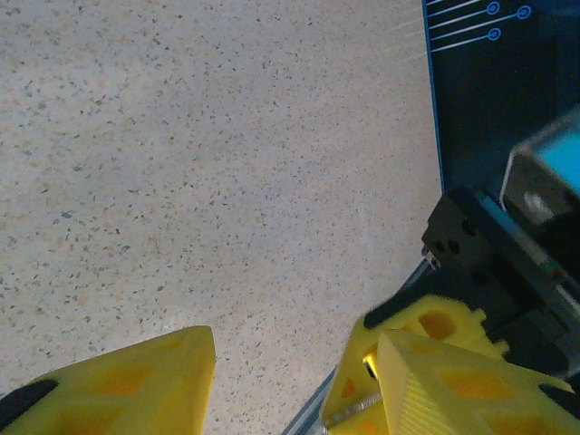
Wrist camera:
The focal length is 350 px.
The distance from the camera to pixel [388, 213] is 49 centimeters.
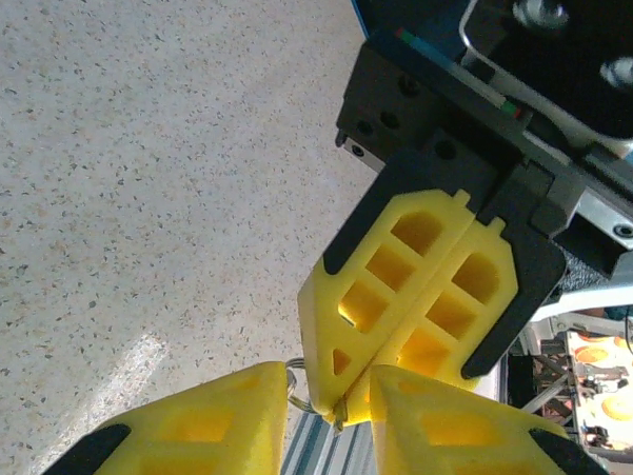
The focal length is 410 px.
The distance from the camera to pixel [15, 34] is 20 centimeters.
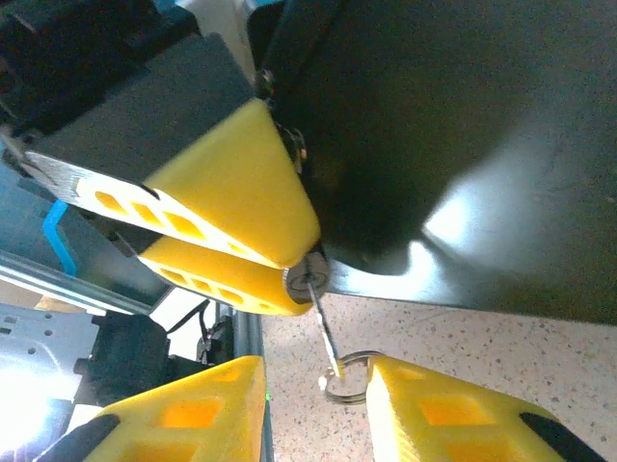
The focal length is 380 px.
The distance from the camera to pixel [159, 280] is 73 centimeters.
